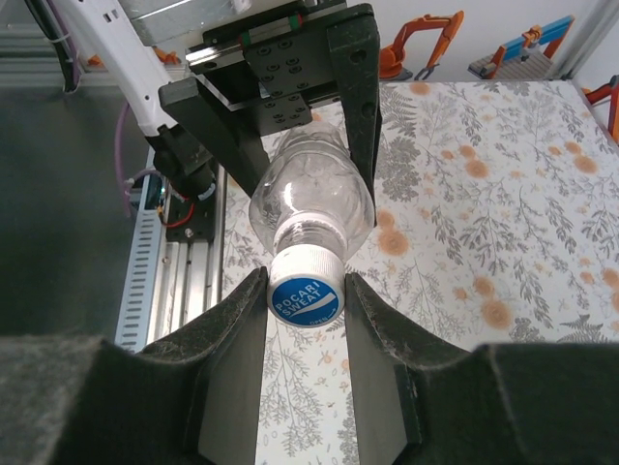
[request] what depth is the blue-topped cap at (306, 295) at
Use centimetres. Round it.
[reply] 14 cm
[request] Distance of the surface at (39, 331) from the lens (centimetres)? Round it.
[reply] 49 cm
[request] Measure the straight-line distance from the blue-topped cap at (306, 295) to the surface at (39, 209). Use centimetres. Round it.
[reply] 62 cm
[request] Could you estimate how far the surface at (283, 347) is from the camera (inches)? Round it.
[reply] 19 in
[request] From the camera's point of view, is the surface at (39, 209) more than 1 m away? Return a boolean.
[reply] false
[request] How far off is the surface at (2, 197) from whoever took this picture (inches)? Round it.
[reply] 23 in
